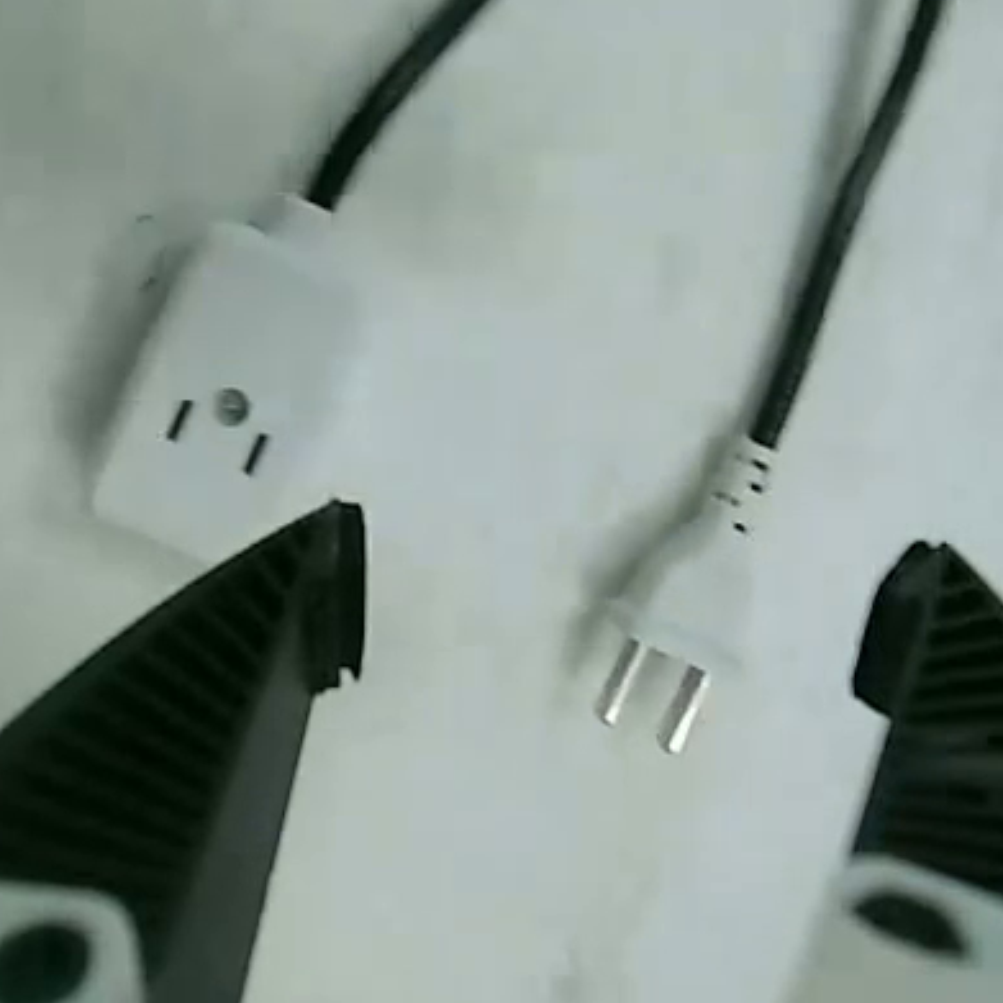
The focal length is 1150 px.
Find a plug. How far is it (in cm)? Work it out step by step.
Position in the image: (250, 347)
Edges: (170, 544), (308, 206)
Size in pixels = √((308 - 170)² + (544 - 206)²) = 365 px
Real size ≈ 5.6 cm
Distance from the camera = focal length × real size / size in pixels = 1150 × 5.6 / 365 = 17.6 cm
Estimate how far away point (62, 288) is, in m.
0.182
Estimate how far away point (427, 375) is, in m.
0.189
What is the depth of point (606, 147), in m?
0.185
